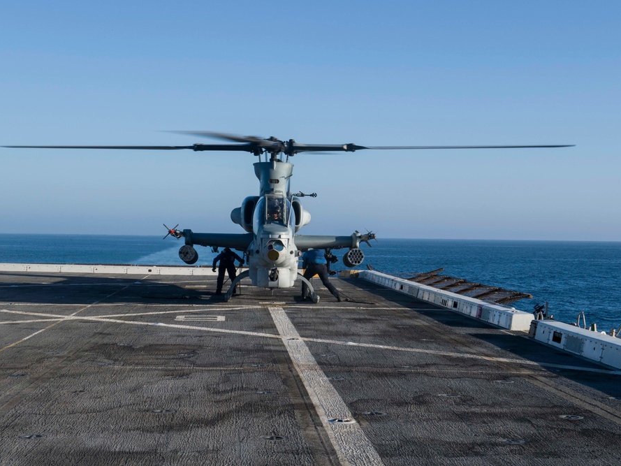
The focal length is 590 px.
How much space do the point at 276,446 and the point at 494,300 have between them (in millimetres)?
23680

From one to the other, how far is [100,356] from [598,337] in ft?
38.5

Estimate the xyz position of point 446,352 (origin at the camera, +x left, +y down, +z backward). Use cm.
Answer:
(-335, 294, -1441)

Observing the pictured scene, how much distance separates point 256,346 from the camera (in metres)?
14.7

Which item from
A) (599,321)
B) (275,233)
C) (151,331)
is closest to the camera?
(151,331)

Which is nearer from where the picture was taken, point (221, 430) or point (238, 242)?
point (221, 430)

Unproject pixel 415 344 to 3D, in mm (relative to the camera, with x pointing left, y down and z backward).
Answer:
(-2799, 2948, -15547)

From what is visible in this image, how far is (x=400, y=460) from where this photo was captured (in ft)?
23.4

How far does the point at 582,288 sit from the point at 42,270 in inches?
2549

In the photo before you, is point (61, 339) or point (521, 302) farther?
point (521, 302)

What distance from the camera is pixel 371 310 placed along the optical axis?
22.5 meters

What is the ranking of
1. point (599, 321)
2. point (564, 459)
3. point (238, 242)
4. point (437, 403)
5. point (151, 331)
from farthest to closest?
point (599, 321)
point (238, 242)
point (151, 331)
point (437, 403)
point (564, 459)

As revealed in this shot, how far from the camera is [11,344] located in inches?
561

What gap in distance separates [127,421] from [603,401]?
25.9ft

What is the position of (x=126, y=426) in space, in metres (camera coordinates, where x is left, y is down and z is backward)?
(2.59, 2.72, -8.27)

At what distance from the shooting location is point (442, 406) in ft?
31.6

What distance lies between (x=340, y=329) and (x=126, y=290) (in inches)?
557

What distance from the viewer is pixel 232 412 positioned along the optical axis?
356 inches

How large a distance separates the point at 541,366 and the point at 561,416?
4.12m

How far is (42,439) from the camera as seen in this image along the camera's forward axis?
25.1 feet

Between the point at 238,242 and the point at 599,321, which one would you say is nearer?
the point at 238,242

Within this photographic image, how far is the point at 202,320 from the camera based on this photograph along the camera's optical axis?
1902 centimetres

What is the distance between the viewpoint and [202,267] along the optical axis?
136 ft
